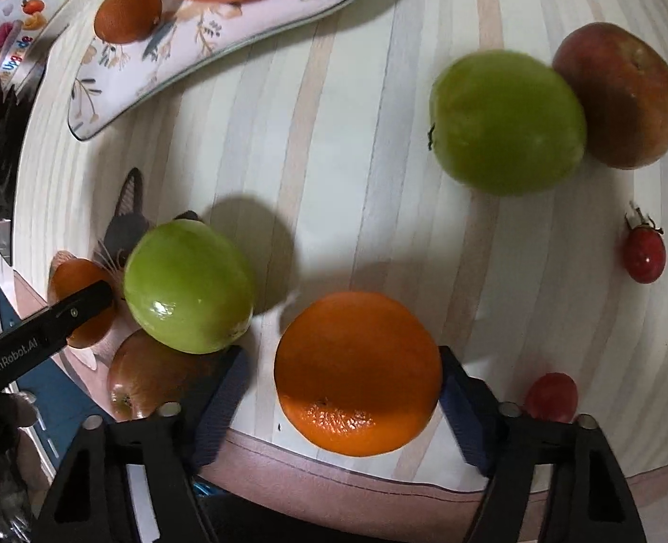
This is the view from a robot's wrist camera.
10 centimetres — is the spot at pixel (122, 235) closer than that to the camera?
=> no
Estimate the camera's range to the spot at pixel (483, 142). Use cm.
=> 7.1 centimetres
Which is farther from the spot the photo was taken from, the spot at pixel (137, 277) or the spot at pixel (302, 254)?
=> the spot at pixel (302, 254)
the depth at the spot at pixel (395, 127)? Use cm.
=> 11.6 centimetres
